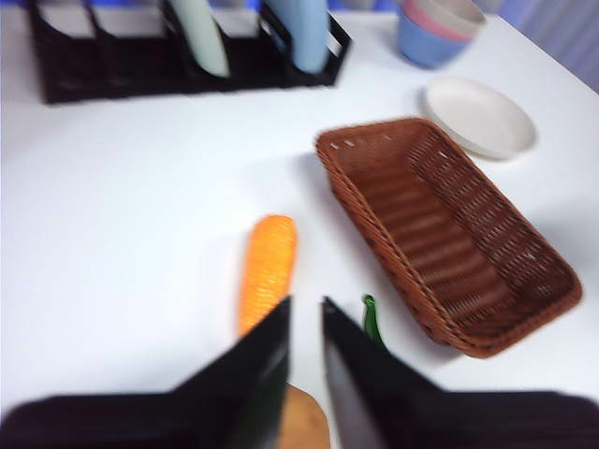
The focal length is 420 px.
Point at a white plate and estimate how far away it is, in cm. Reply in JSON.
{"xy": [477, 114], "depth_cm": 72.9}
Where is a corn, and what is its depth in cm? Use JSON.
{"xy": [267, 271], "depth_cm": 37.2}
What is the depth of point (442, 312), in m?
0.35
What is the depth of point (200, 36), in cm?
49.6
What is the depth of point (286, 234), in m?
0.40
